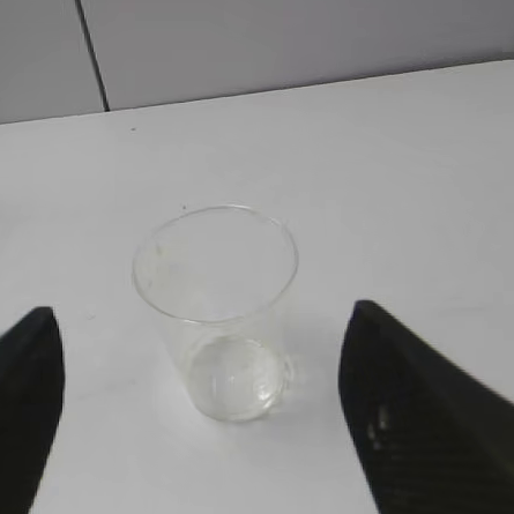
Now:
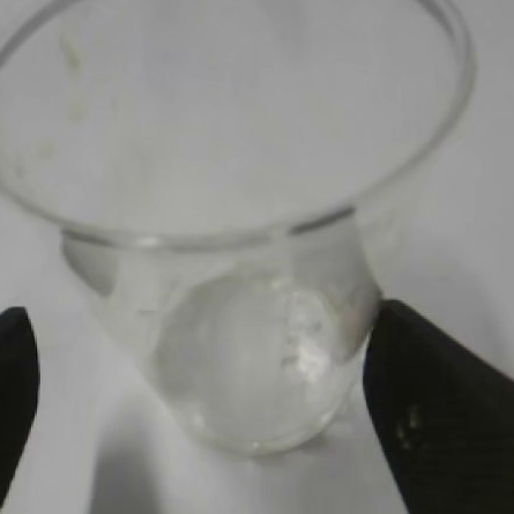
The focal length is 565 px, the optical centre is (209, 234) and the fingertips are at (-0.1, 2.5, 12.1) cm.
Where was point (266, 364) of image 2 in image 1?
[241, 378]
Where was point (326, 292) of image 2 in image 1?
[266, 344]
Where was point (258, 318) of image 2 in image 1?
[235, 359]
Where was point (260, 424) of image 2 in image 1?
[238, 406]
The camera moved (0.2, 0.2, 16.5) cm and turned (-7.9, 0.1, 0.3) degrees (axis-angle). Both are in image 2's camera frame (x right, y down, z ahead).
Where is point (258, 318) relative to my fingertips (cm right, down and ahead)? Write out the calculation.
In image 1: (235, 359)
Lens distortion: small
Corrected for the turn = (235, 359) rotated by (7.9, -0.1, -0.3) degrees = (234, 279)
Disparity in y = 279 − 318 = -39 px
Pixels from centre = 279 − 234 = 45 px
Depth = (focal length × move down − pixels from centre × move ahead) / disparity = (565 × 0.2 − 45 × 16.5) / (-39) = (113 − 742.5) / (-39) = -629.5 / (-39) = 16.1 cm
Right of the camera = (x − centre x) × depth / focal length = (258 − 209) × 16.1 / 565 = 1.4 cm
Down from the camera = (y − centre y) × depth / focal length = (318 − 234) × 16.1 / 565 = 2.4 cm
Offset = (right, down, depth) − fingertips = (1.4, 2.4, 16.1) − (-0.1, 2.5, 12.1) = (1.5, -0.1, 4.0) cm
Would closing now pinch that exact spot? no
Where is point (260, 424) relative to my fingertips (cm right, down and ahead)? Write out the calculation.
In image 1: (238, 406)
Lens distortion: small
Corrected for the turn = (238, 406) rotated by (7.9, -0.1, -0.3) degrees = (237, 324)
Disparity in y = 324 − 424 = -100 px
Pixels from centre = 324 − 234 = 90 px
Depth = (focal length × move down − pixels from centre × move ahead) / disparity = (565 × 0.2 − 90 × 16.5) / (-100) = (113 − 1485) / (-100) = -1372 / (-100) = 13.7 cm
Right of the camera = (x − centre x) × depth / focal length = (260 − 209) × 13.7 / 565 = 1.2 cm
Down from the camera = (y − centre y) × depth / focal length = (424 − 234) × 13.7 / 565 = 4.6 cm
Offset = (right, down, depth) − fingertips = (1.2, 4.6, 13.7) − (-0.1, 2.5, 12.1) = (1.3, 2.1, 1.6) cm
Would closing now pinch that exact spot? no
